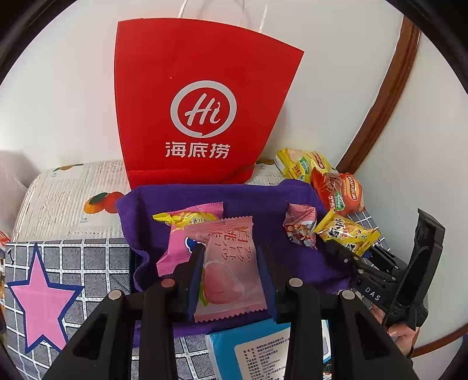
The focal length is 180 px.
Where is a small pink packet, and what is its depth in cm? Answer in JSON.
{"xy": [301, 225], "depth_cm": 26.1}
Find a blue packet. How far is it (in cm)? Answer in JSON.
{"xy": [269, 351], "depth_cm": 12.7}
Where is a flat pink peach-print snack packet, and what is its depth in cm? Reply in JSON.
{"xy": [230, 263], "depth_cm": 10.4}
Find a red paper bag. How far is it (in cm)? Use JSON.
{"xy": [202, 102], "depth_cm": 19.1}
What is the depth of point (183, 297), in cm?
6.8
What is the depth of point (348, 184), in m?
0.361
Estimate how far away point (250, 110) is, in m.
0.218
